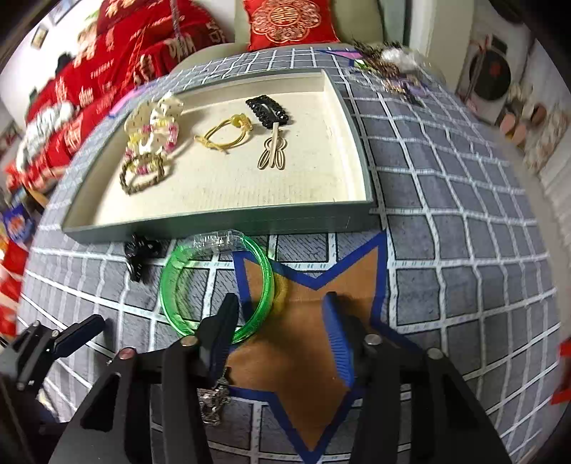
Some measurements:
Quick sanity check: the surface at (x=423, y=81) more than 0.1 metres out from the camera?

Yes

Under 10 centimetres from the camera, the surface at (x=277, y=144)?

No

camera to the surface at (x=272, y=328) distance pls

12.4 centimetres

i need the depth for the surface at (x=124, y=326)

13.2 centimetres

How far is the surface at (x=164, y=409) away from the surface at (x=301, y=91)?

31.1 centimetres

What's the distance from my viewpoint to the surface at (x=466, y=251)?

12.5 centimetres

